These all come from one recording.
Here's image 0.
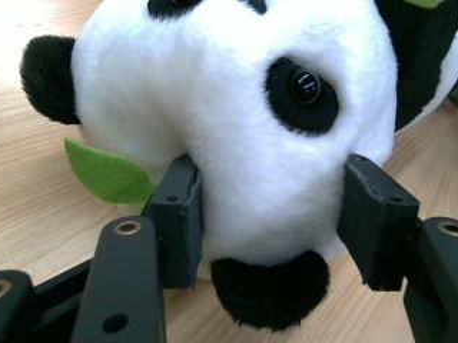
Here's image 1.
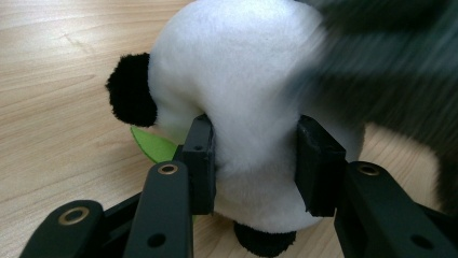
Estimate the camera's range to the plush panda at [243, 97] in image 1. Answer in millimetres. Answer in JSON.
{"estimate_mm": 91}
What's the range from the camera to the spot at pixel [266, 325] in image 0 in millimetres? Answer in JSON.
{"estimate_mm": 89}
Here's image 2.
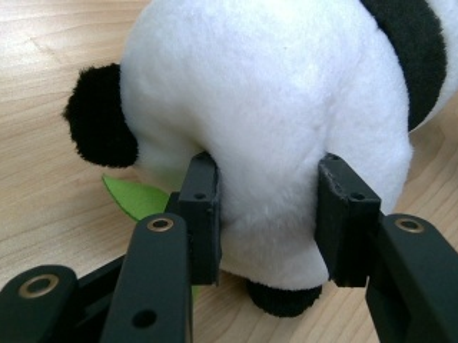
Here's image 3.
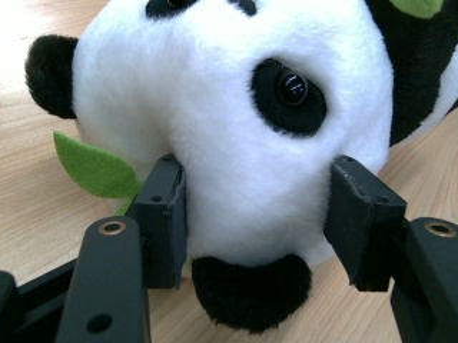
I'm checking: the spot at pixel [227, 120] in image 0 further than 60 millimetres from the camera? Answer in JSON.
{"estimate": true}
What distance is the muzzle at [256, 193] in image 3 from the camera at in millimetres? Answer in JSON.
{"estimate_mm": 84}
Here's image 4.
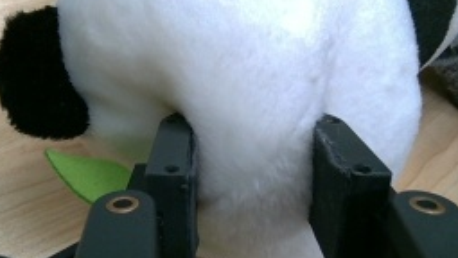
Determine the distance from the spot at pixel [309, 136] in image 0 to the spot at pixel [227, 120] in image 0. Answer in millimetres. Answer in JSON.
{"estimate_mm": 23}
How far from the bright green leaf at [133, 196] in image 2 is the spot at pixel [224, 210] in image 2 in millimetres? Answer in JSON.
{"estimate_mm": 58}
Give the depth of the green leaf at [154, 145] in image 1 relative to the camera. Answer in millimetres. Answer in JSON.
{"estimate_mm": 140}
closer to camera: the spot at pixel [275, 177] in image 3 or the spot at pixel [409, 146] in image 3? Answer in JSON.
{"estimate": "spot at pixel [275, 177] in image 3"}
